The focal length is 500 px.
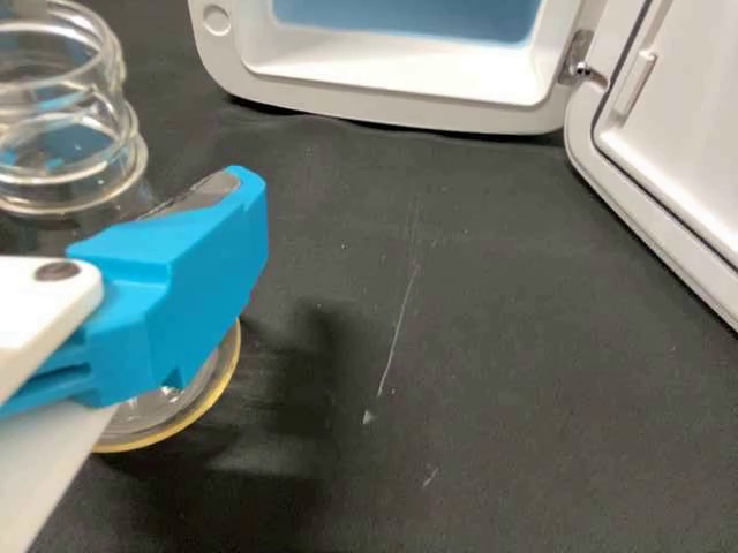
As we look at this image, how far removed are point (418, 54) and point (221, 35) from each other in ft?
0.480

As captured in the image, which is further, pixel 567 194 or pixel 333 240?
pixel 567 194

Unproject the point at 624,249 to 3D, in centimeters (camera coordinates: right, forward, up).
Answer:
(15.3, 29.9, 1.7)

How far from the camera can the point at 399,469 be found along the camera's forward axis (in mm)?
203

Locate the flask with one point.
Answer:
(60, 150)

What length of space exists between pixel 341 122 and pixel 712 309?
26.0cm

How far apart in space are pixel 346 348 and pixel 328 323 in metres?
0.018

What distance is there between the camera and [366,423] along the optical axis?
216 mm

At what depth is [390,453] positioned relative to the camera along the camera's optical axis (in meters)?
0.208

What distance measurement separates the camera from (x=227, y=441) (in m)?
0.206

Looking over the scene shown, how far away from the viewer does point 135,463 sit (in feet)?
0.651

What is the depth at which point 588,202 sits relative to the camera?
0.326 metres

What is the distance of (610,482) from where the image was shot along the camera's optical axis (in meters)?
0.206

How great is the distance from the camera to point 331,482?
0.651 ft

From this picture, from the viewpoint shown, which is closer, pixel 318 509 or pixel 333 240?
pixel 318 509

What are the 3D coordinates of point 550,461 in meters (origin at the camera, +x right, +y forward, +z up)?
(0.077, 0.210, -0.076)

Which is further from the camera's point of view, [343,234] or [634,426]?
[343,234]

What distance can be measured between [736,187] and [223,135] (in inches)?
11.84
